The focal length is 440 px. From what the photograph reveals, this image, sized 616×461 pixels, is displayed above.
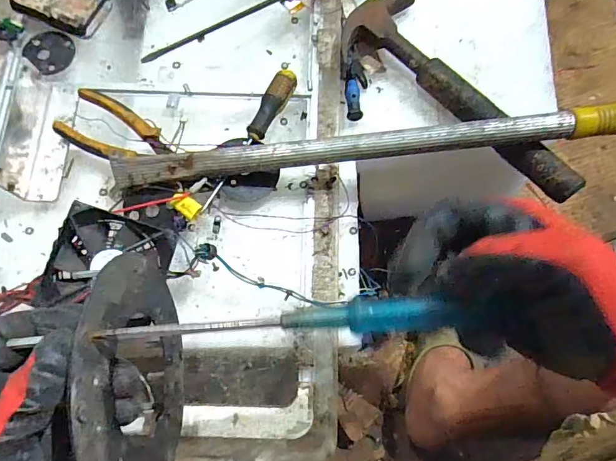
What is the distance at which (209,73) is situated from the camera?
503mm

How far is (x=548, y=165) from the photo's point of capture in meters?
0.414

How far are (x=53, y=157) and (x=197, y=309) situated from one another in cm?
22.3

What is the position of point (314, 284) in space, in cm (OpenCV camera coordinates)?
(0.6, 5.2, 42.5)

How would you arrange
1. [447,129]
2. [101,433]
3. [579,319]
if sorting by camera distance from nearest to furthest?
[579,319], [101,433], [447,129]

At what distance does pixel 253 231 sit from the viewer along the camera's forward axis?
443 mm

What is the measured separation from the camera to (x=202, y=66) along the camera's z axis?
0.503 meters

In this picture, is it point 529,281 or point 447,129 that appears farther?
point 447,129

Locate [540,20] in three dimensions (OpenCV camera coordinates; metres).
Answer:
(0.256, -0.232, 0.484)

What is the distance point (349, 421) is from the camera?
0.620m

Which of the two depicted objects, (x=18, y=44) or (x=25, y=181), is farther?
(x=18, y=44)

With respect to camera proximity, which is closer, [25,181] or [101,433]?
[101,433]

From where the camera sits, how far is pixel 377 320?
9.79 inches

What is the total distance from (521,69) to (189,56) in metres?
0.365

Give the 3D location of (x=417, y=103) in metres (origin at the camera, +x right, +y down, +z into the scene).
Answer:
(0.121, -0.140, 0.488)

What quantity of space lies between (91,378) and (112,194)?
24.1cm

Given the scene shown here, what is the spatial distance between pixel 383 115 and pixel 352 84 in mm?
49

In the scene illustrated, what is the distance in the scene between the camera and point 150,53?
496mm

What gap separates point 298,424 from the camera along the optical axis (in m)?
0.388

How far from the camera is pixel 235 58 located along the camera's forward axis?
0.503m

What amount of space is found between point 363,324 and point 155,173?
0.275m

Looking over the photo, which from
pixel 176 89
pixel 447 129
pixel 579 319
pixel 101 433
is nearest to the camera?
pixel 579 319

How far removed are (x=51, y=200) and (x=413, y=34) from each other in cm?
43.4
